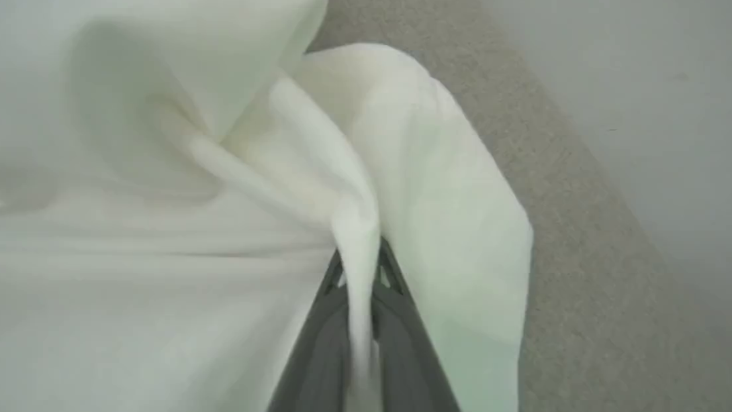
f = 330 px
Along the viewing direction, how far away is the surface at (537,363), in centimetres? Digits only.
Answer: 15.0
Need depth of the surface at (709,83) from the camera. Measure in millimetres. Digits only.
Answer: 200
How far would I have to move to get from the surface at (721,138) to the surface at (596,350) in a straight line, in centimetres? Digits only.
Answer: 17.8
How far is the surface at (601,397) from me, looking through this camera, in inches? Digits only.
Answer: 6.3
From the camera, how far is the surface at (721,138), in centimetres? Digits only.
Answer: 21.2
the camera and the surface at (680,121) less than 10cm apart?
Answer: nope
